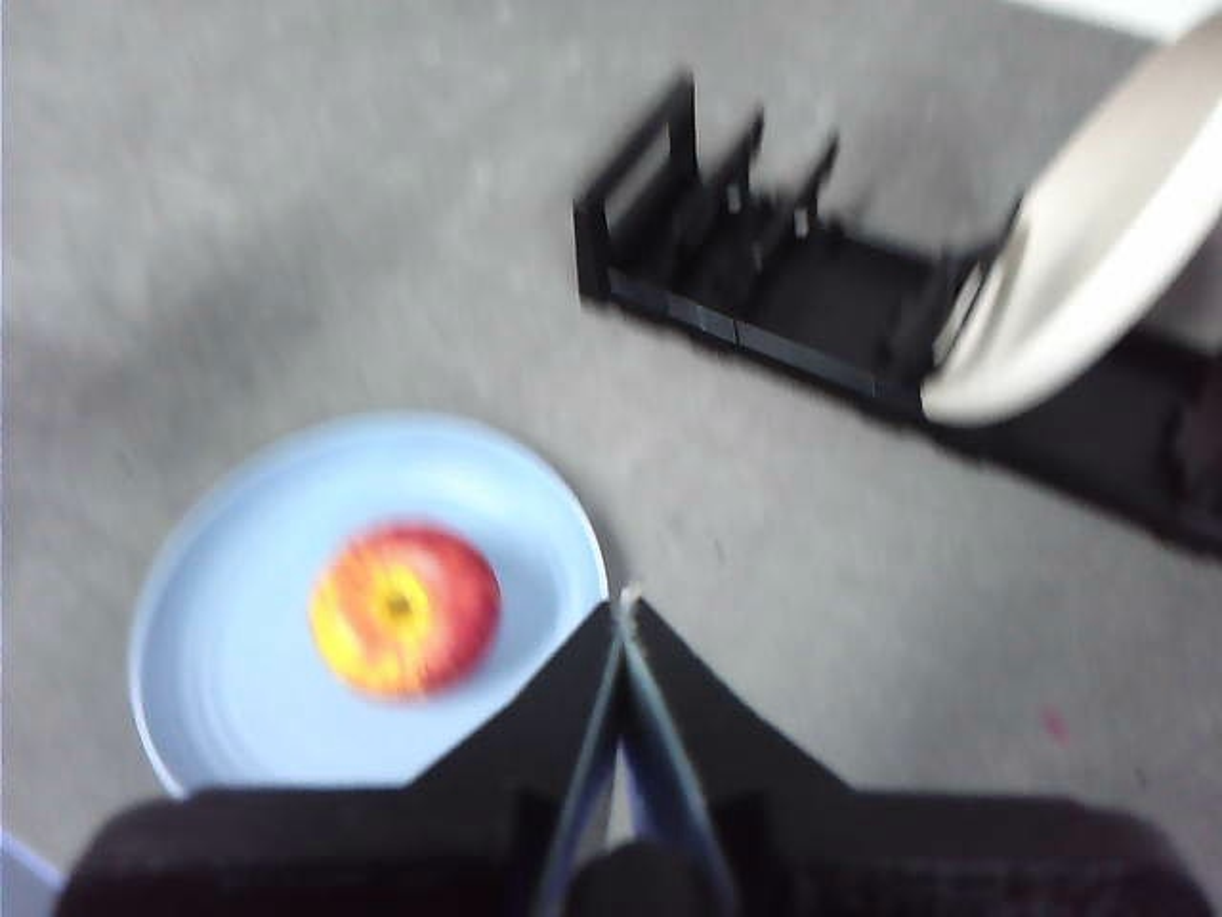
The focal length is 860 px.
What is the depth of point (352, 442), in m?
0.417
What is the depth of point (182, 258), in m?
0.506
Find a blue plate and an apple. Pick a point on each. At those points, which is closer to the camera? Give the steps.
Blue plate: at (239, 702), depth: about 37.0 cm
Apple: at (405, 610), depth: about 33.3 cm
Compare the depths: 33.3 < 37.0
Answer: apple
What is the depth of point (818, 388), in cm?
44.7
